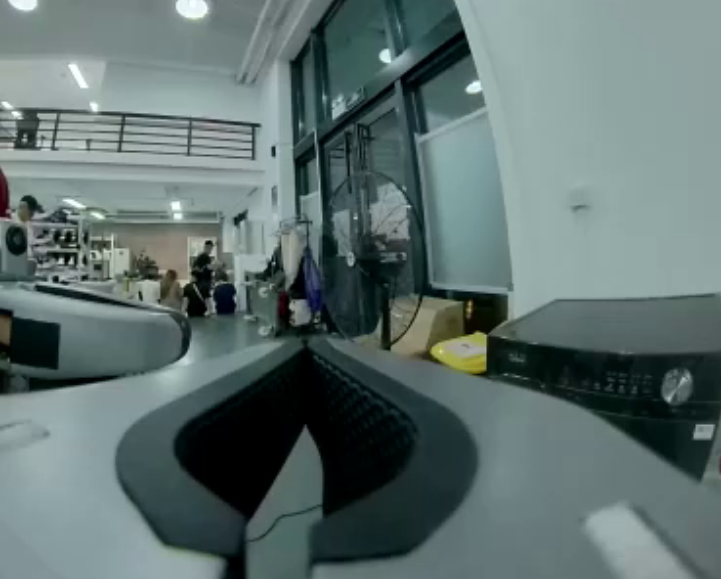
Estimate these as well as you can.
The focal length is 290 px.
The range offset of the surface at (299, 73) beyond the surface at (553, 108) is 2.92 metres.
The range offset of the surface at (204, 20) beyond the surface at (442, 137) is 1.00 metres.
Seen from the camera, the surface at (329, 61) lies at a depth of 3.28 metres.
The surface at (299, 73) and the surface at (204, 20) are 1.96 metres apart.
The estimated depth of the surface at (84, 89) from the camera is 3.10 metres.
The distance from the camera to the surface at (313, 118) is 3.68 metres.
